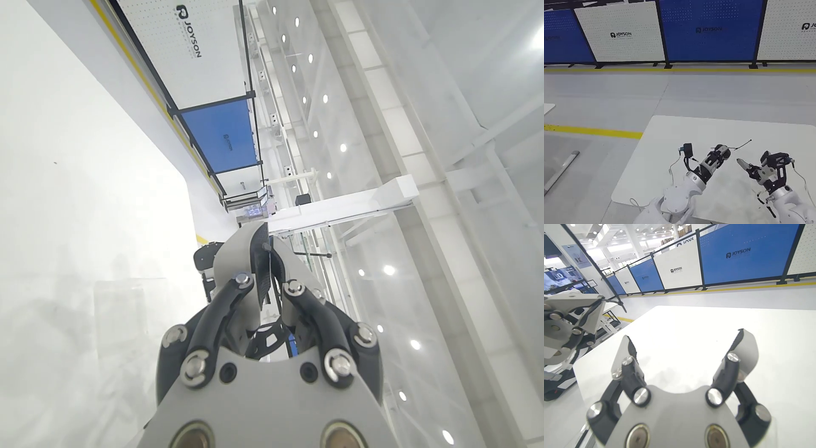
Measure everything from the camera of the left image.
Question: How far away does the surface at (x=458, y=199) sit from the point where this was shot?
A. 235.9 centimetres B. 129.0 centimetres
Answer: A.

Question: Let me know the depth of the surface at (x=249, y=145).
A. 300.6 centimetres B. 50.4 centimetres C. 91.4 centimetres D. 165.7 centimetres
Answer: A.

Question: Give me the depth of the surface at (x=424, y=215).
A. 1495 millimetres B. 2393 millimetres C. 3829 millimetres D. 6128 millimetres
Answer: B.

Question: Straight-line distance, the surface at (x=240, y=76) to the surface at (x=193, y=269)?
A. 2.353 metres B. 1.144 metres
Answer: A.

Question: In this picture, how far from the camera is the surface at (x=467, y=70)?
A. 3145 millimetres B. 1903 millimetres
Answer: B.

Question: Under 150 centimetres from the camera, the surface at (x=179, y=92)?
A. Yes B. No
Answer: B.

